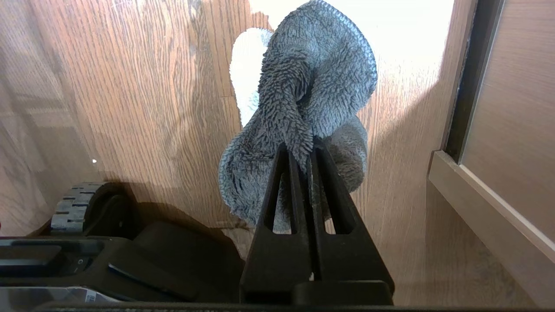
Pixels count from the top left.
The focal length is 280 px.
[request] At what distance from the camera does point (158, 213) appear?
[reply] Estimated at 54.5 centimetres.
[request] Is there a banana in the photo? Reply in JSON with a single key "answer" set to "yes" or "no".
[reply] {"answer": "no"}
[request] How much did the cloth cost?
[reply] Can't tell from the photo.
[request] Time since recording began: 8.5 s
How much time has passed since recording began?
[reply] 8.5 seconds have passed since recording began.
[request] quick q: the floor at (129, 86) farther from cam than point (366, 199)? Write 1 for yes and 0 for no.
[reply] 0
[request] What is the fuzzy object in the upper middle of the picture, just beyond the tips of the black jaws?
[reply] It is a crumpled grey-blue cloth that looks like a towel.
